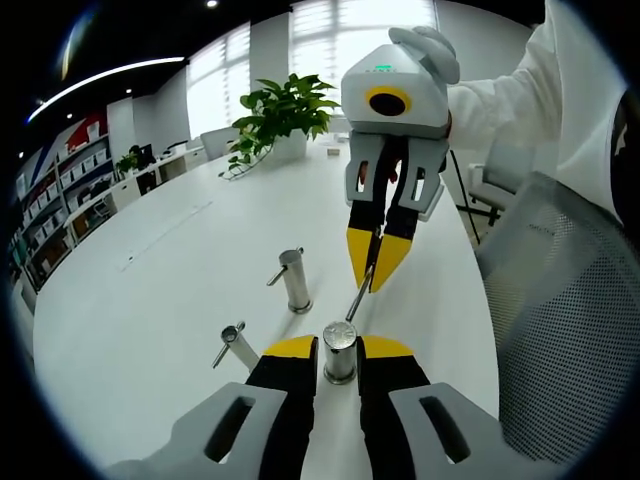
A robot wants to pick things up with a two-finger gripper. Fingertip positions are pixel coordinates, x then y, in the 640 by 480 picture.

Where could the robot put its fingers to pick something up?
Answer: [[262, 299], [317, 272]]

